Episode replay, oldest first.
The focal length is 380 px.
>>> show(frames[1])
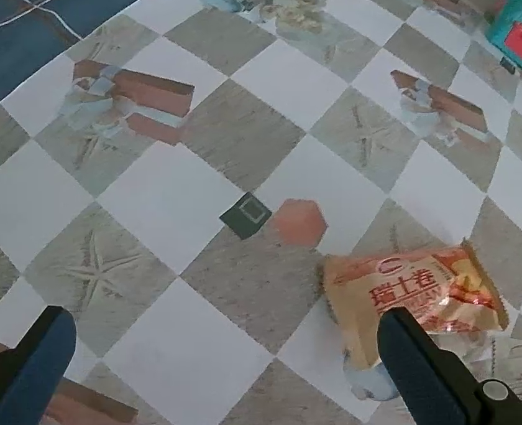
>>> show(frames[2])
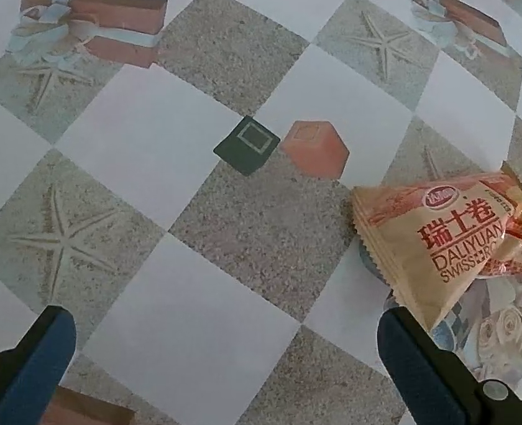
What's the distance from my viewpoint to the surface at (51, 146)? 15.2 cm
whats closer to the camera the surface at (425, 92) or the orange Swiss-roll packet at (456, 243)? the orange Swiss-roll packet at (456, 243)
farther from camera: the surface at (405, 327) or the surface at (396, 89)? the surface at (396, 89)
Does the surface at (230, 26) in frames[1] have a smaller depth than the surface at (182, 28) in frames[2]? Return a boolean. false
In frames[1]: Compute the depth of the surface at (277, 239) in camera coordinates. 21.7 cm
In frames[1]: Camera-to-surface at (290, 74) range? 26.6 cm
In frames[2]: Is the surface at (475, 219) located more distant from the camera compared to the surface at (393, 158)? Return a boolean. false
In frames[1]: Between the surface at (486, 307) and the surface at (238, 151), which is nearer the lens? the surface at (486, 307)
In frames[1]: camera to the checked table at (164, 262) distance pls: 20.1 cm
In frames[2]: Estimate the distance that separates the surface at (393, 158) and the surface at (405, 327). 10.4 cm
